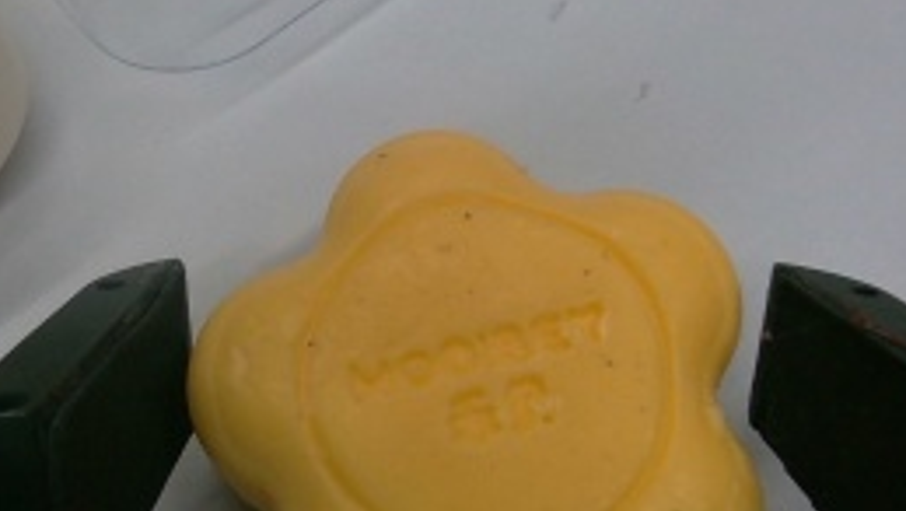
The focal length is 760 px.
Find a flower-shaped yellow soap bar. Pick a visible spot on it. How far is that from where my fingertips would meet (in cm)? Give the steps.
Where the fingertips would meet: at (467, 313), depth ~ 11.4 cm
Flower-shaped yellow soap bar: at (456, 411), depth ~ 7.6 cm
Forward = object depth - fingertip depth = 7.6 - 11.4 = -3.8 cm
Right of the fingertips ~ -0.4 cm
Down from the fingertips ~ 0.7 cm
Total distance = sqrt(forward**2 + right**2 + down**2) = sqrt((-3.8)**2 + (-0.4)**2 + 0.7**2) = 3.9 cm
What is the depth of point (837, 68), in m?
0.132
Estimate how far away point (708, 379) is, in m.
0.080
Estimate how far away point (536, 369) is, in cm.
7.7
